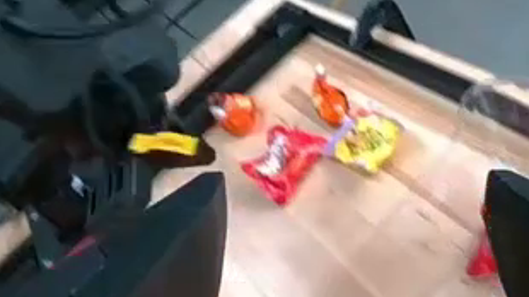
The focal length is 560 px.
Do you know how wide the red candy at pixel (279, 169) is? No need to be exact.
7 cm
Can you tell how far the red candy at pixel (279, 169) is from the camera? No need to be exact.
57 cm
